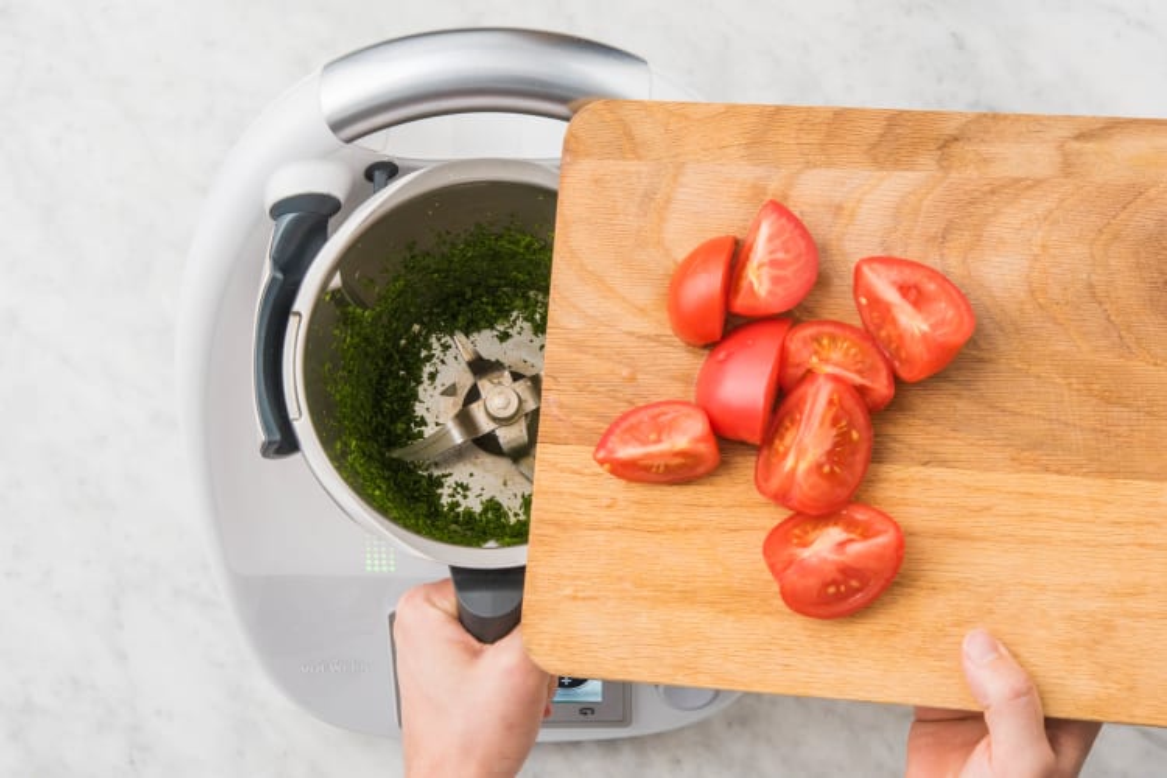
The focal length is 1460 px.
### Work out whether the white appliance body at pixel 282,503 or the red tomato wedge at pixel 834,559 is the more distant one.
white appliance body

